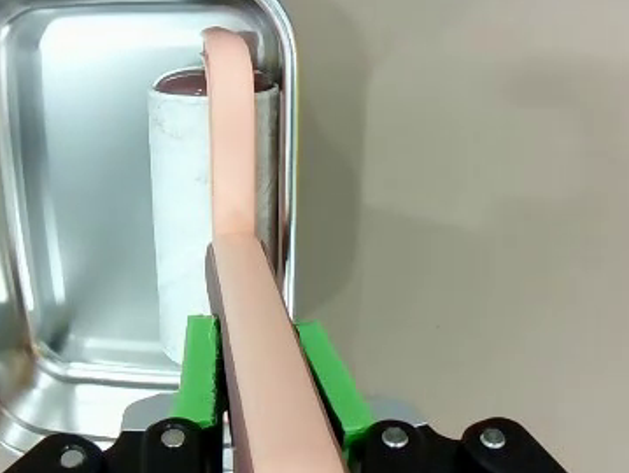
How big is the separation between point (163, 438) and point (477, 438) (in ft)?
0.176

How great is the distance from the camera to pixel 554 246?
0.260m

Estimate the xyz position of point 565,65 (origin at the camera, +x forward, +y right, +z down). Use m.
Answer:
(0.231, 0.100, -0.066)

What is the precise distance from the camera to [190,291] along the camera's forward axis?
211 mm

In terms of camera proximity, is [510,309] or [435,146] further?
[510,309]

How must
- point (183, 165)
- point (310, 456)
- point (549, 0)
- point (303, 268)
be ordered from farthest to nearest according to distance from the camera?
point (303, 268), point (549, 0), point (183, 165), point (310, 456)

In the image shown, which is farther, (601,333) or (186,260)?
(601,333)

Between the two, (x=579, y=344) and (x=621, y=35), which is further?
(x=579, y=344)

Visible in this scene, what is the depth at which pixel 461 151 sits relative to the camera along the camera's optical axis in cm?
24.3

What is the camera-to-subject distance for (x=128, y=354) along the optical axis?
272mm

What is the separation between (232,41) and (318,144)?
75mm

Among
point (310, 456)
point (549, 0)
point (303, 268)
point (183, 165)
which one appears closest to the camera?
point (310, 456)

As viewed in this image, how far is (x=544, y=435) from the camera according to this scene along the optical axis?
0.981 feet

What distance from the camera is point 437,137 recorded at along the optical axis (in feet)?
0.791

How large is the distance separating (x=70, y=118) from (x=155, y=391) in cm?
12.3

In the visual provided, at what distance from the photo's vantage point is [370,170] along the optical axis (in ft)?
0.805

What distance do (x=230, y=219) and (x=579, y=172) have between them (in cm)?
15.5

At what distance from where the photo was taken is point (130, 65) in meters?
0.227

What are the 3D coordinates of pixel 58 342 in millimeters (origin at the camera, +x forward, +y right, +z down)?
(268, -115, 49)

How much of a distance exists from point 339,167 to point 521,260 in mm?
89

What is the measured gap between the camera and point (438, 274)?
0.263 m

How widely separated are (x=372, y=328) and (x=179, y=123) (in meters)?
0.130

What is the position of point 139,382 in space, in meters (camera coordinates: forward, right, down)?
(0.270, -0.077, 0.066)
